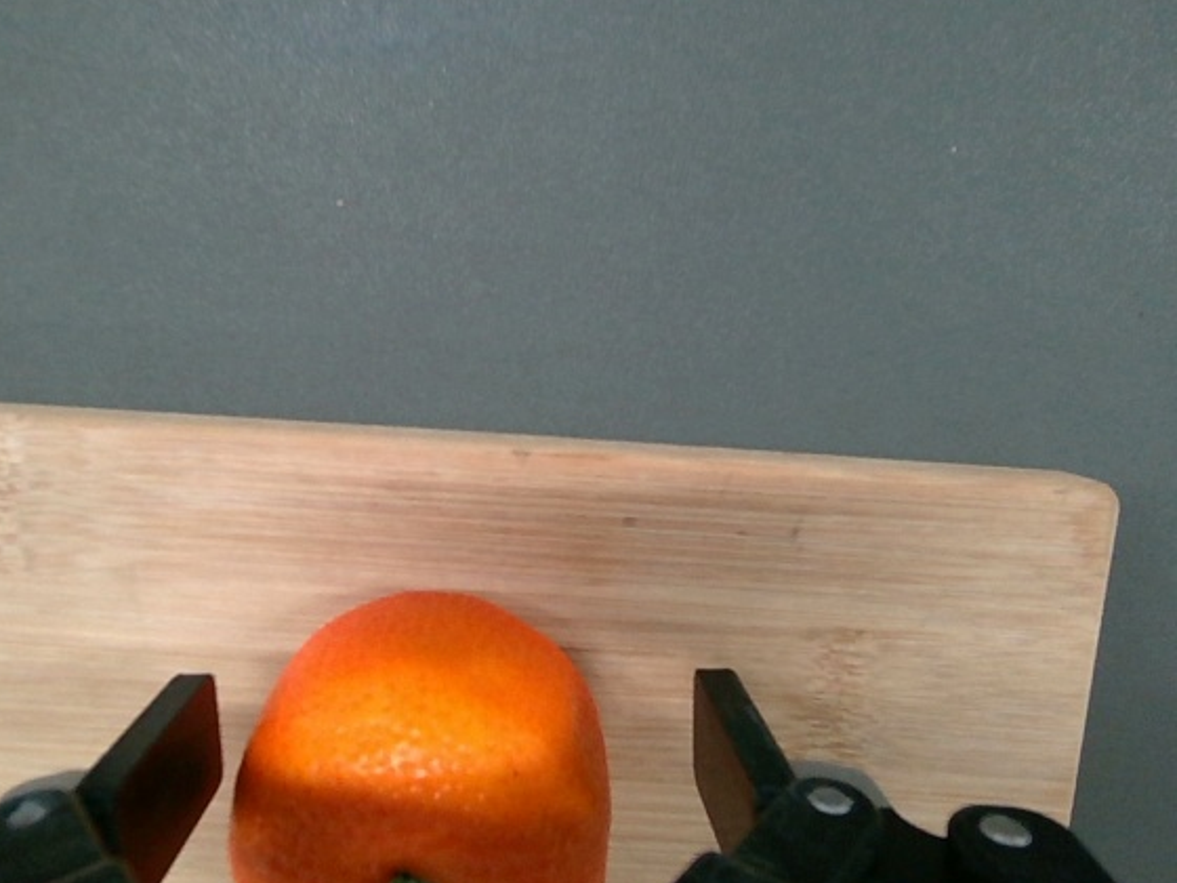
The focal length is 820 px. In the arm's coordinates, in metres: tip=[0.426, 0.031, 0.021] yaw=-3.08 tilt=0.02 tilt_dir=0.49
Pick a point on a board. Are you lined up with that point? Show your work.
Board: pixel (463, 532)
Spot straight below the gripper: (459, 724)
Offset right in the image ≈ 0.000 m
Offset up in the image ≈ 0.035 m
Image right, in the arm's axes = (cos(yaw), sin(yaw)) = (cos(-3.08), sin(-3.08)) = (-0.998, -0.062)
Image up, in the arm's axes = (-sin(yaw), cos(yaw)) = (0.062, -0.998)
Move = offset right × image right + offset up × image up = 0.000 × (-0.998, -0.062) + 0.035 × (0.062, -0.998) = (0.002, -0.035) m
Target = tip + move = (0.426, 0.031) + (0.002, -0.035) = (0.428, -0.004) m
Distance to move = √(0.002² + (-0.035)²) = 0.035 m
Lined up (within 0.02 m)? 0.035 ≥ 0.02, so no
